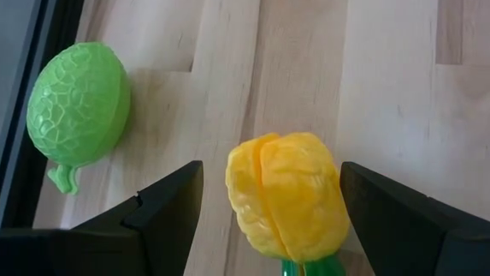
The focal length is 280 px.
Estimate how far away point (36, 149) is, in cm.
17.9
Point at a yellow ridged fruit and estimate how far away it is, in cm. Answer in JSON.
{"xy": [282, 172], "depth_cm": 11.1}
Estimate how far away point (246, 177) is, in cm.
11.5
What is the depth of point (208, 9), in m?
0.175
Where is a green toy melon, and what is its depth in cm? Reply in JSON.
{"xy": [79, 101], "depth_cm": 13.6}
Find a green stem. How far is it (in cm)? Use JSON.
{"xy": [61, 174], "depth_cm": 15.2}
